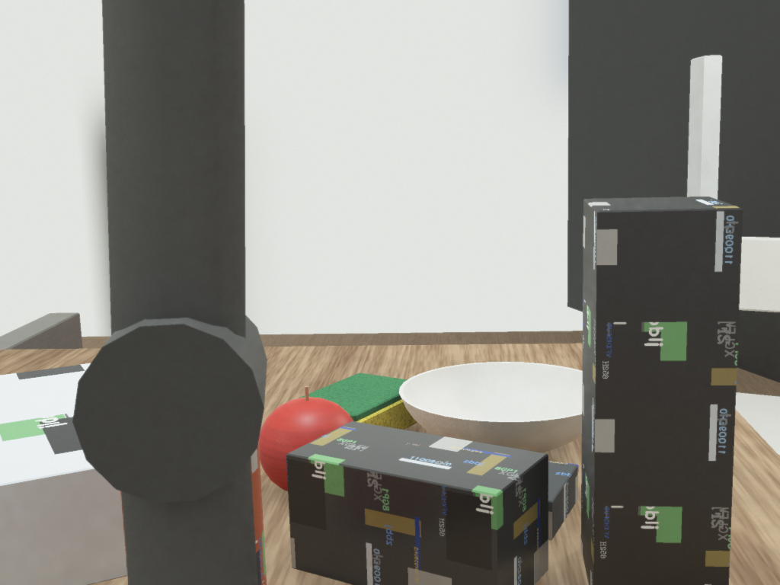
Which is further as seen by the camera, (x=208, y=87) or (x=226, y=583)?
(x=226, y=583)

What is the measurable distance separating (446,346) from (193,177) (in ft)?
2.584

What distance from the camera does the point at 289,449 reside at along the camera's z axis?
2.079 ft

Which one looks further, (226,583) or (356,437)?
(356,437)

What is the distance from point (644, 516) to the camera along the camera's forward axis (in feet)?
1.603

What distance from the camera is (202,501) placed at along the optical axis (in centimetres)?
33.4

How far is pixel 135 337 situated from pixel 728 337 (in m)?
0.296

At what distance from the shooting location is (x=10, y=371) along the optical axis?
1.032m

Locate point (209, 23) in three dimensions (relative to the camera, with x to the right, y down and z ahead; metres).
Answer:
(-0.059, -0.088, 0.308)

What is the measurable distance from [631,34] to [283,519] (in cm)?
472.5

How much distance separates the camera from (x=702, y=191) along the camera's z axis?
2.551 metres

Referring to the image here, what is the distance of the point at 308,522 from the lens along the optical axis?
54.1cm

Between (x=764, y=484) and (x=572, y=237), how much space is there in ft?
16.757

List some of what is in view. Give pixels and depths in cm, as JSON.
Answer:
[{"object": "box", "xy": [659, 388], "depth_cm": 47.6}]

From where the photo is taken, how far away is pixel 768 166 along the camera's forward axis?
401.4 cm

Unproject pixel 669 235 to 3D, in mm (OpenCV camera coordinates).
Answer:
(136, -28, 462)

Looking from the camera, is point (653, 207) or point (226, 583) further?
point (653, 207)

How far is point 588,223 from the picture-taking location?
50.7 cm
